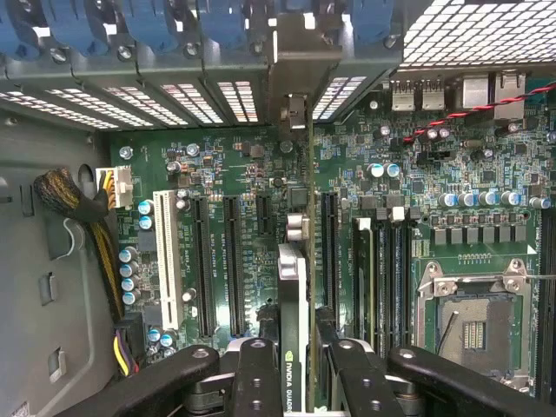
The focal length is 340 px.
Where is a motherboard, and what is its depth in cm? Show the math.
Position in the image: (429, 225)
Opposite edges: (120, 257), (542, 246)
Size in the image = √((542 − 120)² + (257 − 246)²) = 422 px
True size ≈ 27.2 cm
Depth = focal length × true size / size in the image = 340 × 27.2 / 422 = 21.9 cm
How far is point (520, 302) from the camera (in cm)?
22.5
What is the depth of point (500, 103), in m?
0.164
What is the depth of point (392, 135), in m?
0.214
